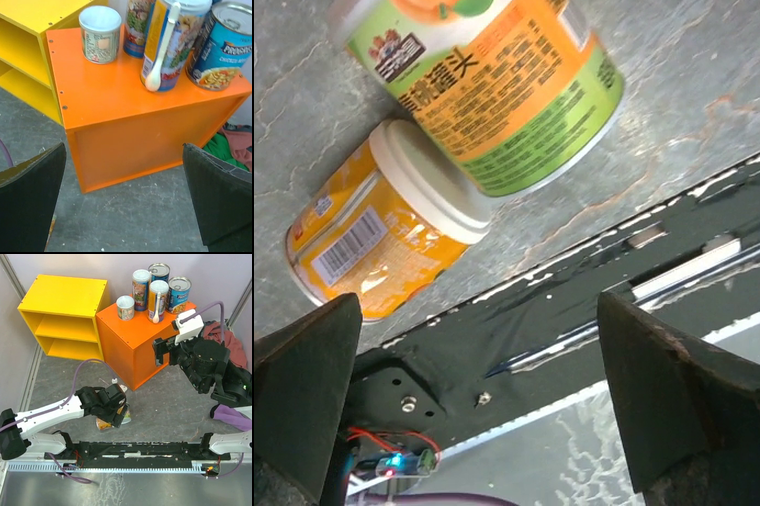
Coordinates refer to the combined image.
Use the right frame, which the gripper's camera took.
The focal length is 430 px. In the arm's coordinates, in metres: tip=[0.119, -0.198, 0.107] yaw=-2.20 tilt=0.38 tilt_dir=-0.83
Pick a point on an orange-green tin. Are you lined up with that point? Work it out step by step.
Orange-green tin: pixel (494, 79)
Going straight down, the gripper lands at: (470, 246)
Error right in the picture: about 0.008 m
Error up in the picture: about 0.069 m
Picture right, in the arm's axes = (cos(yaw), sin(yaw)) = (cos(-2.20), sin(-2.20)) = (-0.589, -0.808)
Picture up, in the arm's axes = (-sin(yaw), cos(yaw)) = (0.808, -0.589)
Move = error right * picture right + error up * picture up = 0.008 * (-0.589, -0.808) + 0.069 * (0.808, -0.589) = (0.051, -0.047) m
Goal = tip + move = (0.119, -0.198) + (0.051, -0.047) = (0.170, -0.245) m
Distance to move = sqrt(0.051^2 + (-0.047)^2) = 0.069 m
Lined up (within 0.02 m)? 0.069 >= 0.02, so no
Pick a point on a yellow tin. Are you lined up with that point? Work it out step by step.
Yellow tin: pixel (373, 243)
Going straight down, the gripper lands at: (470, 246)
Error right in the picture: about -0.040 m
Error up in the picture: about 0.006 m
Picture right, in the arm's axes = (cos(yaw), sin(yaw)) = (cos(-2.20), sin(-2.20)) = (-0.589, -0.808)
Picture up, in the arm's axes = (-sin(yaw), cos(yaw)) = (0.808, -0.589)
Move = error right * picture right + error up * picture up = -0.040 * (-0.589, -0.808) + 0.006 * (0.808, -0.589) = (0.028, 0.029) m
Goal = tip + move = (0.119, -0.198) + (0.028, 0.029) = (0.147, -0.169) m
Distance to move = sqrt(0.028^2 + 0.029^2) = 0.040 m
Lined up (within 0.02 m)? 0.040 >= 0.02, so no
